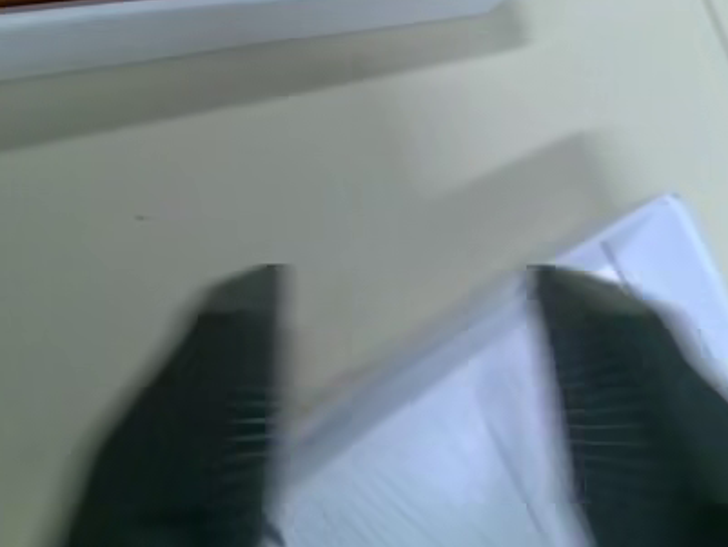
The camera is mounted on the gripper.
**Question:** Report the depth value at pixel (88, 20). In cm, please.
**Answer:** 10.4 cm

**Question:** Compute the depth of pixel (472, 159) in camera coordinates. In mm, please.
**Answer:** 159 mm

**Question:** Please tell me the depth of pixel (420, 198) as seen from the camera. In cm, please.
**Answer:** 14.9 cm

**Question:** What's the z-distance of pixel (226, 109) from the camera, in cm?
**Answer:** 13.1 cm

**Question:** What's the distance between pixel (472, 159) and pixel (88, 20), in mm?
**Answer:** 86 mm

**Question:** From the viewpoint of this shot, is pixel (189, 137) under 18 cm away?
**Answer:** yes

